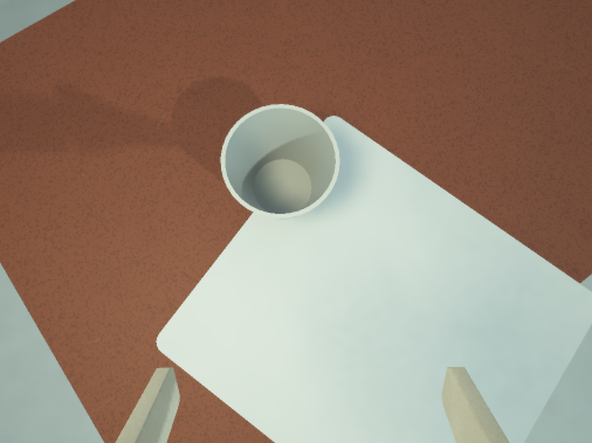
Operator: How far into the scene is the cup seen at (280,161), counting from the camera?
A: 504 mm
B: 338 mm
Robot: B
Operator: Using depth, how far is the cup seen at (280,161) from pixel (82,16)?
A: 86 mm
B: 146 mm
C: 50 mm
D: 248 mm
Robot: D
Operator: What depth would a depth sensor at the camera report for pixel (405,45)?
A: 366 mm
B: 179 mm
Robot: A
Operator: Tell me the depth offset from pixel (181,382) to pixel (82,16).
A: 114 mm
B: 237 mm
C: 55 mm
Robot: C
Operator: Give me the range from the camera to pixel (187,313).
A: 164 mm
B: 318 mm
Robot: B
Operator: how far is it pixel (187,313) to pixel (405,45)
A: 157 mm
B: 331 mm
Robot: B
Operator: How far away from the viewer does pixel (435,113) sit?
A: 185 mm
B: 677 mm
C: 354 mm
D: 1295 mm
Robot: C
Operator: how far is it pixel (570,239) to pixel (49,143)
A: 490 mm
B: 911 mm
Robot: A
